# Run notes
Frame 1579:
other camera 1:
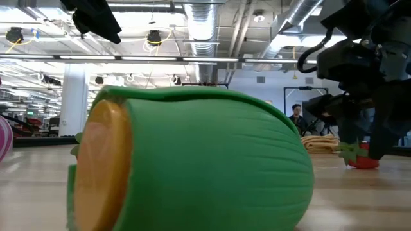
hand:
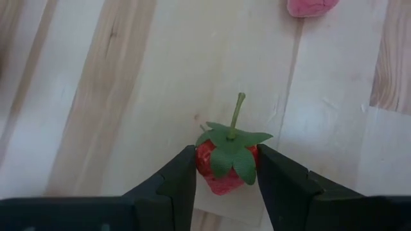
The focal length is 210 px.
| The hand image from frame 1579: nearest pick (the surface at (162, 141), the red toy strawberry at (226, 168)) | red toy strawberry at (226, 168) |
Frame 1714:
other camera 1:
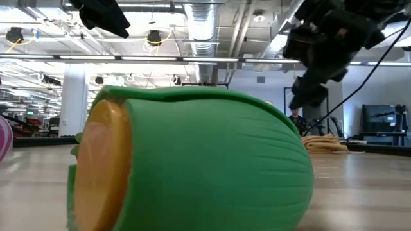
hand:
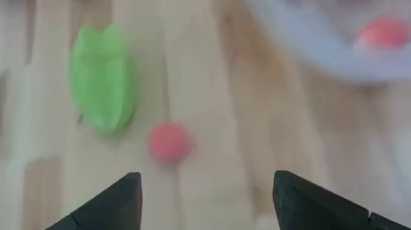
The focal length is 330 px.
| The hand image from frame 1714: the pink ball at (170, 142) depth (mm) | 206 |
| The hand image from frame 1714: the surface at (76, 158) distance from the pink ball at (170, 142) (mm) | 89 |
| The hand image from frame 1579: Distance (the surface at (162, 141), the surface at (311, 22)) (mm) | 116 |
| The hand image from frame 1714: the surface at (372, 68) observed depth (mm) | 162 |
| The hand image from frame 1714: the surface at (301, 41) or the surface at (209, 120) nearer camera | surface at (301, 41) |
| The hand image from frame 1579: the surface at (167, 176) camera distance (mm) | 70 |
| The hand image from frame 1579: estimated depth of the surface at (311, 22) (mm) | 126 |
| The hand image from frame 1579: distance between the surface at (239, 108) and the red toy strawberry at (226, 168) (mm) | 42 |
